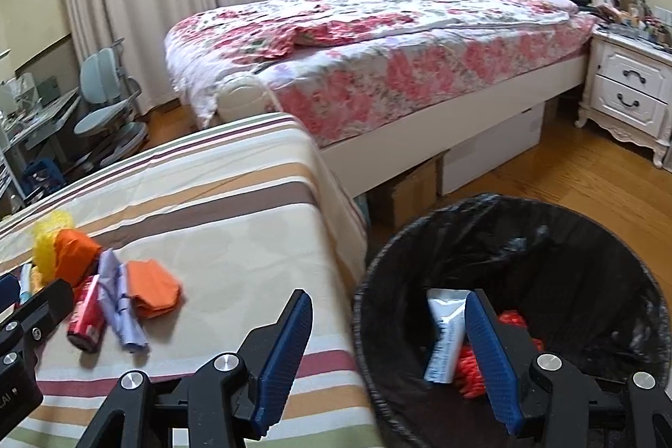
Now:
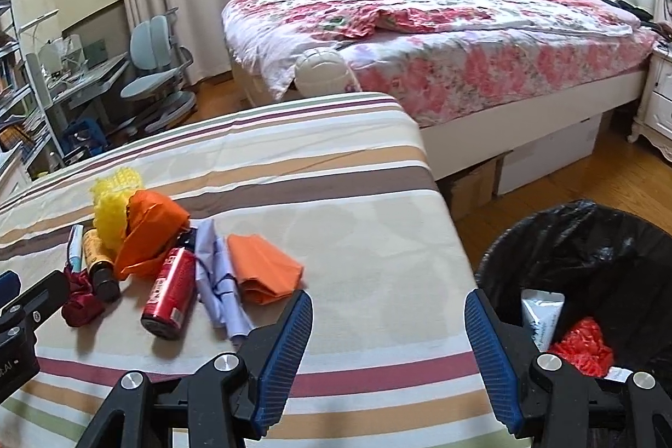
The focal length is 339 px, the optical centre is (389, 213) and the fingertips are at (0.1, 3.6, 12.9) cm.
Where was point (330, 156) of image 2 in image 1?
[223, 181]
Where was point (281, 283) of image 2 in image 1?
[163, 299]
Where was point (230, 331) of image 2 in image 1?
[124, 341]
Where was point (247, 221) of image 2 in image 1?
[149, 248]
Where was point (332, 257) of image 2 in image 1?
[206, 273]
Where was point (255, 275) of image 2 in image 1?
[139, 293]
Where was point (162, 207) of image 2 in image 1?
[77, 242]
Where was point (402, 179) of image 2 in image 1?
[280, 195]
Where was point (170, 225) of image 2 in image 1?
[85, 257]
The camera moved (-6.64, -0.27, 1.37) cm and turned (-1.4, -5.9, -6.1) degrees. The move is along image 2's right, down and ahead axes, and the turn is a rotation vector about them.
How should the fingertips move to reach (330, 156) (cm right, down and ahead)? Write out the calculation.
Same point in image 1: (223, 181)
Lens distortion: too large to triangulate
Depth ≈ 27.1 cm
Right of the camera = (x − centre x) × depth ÷ focal length = (330 − 389) × 27.1 ÷ 339 = -4.7 cm
Down from the camera = (y − centre y) × depth ÷ focal length = (156 − 213) × 27.1 ÷ 339 = -4.6 cm
From the fingertips = (right, down, depth) − fingertips = (-4.7, -4.6, 27.1) − (0.1, 3.6, 12.9) = (-4.8, -8.2, 14.2) cm
If I closed now, would that point be between the fingertips? no
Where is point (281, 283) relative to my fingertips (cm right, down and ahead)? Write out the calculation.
Same point in image 1: (163, 299)
Lens distortion: too large to triangulate
Depth ≈ 15.9 cm
Right of the camera ≈ -5.3 cm
Down from the camera ≈ 3.5 cm
From the fingertips = (right, down, depth) − fingertips = (-5.3, 3.5, 15.9) − (0.1, 3.6, 12.9) = (-5.4, -0.1, 3.0) cm
If I closed now, would that point be between the fingertips? no
